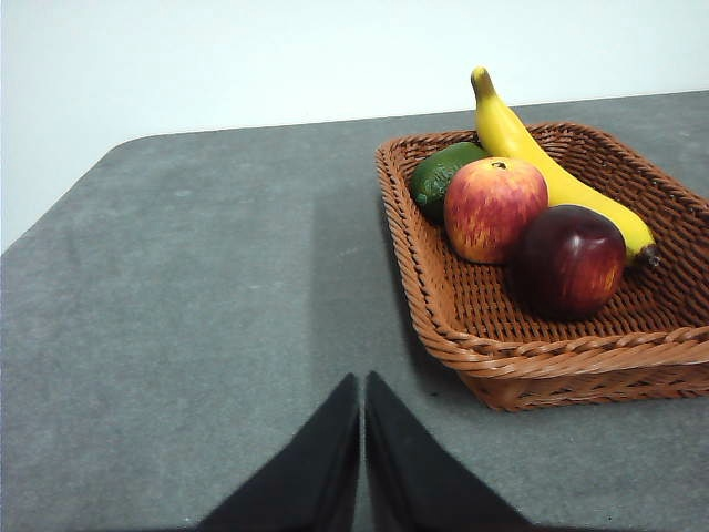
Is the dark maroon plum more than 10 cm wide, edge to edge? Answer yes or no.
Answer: no
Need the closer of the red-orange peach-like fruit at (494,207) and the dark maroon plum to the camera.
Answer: the dark maroon plum
